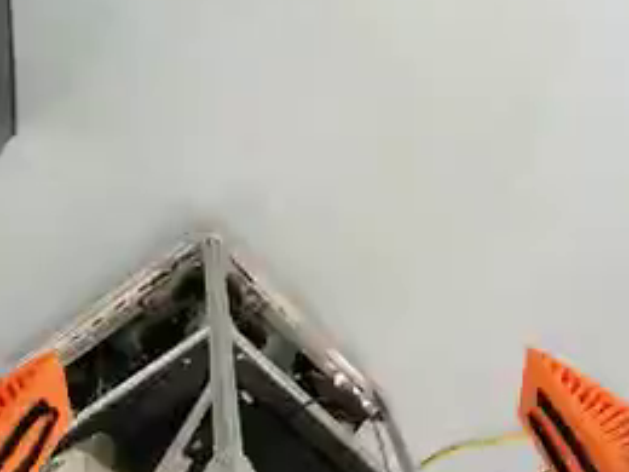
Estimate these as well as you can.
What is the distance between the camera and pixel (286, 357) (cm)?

101.0 centimeters

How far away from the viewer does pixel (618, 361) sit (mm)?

1328 millimeters

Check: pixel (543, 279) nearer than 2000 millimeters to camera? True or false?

true

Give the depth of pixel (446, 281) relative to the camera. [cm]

112.2 centimeters

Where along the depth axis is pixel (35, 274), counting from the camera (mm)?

945 millimeters

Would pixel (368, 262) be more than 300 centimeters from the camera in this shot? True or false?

false

